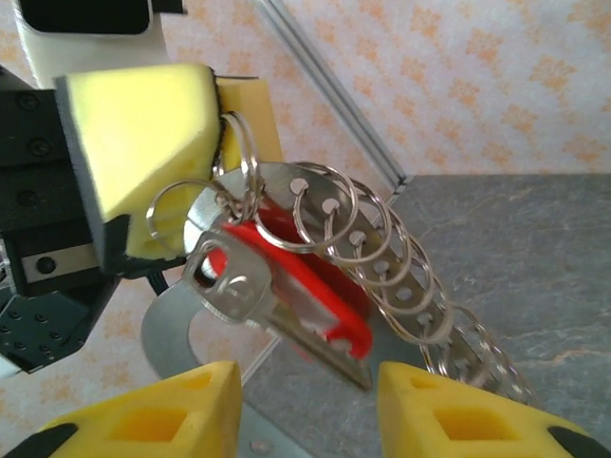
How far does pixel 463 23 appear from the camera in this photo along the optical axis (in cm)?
54.6

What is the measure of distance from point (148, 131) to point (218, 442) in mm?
66

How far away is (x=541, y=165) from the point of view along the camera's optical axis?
63.6 cm

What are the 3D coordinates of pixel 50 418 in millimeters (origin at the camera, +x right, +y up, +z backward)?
(-436, -324, -706)

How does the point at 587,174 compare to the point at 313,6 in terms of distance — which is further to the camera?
the point at 313,6

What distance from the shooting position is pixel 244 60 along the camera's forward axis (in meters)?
0.782

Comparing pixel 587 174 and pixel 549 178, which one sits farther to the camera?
pixel 549 178

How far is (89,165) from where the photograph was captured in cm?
9.6

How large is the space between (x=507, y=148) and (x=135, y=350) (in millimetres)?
734

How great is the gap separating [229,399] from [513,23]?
573 millimetres

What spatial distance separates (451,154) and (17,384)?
85.3 cm

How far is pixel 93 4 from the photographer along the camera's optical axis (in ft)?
0.476

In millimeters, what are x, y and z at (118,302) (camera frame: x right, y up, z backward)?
(-330, -130, -732)

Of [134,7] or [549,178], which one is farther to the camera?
[549,178]

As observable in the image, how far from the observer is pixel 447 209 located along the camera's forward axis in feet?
2.396

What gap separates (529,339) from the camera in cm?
45.9

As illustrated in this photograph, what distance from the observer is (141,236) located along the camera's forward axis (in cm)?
11.1
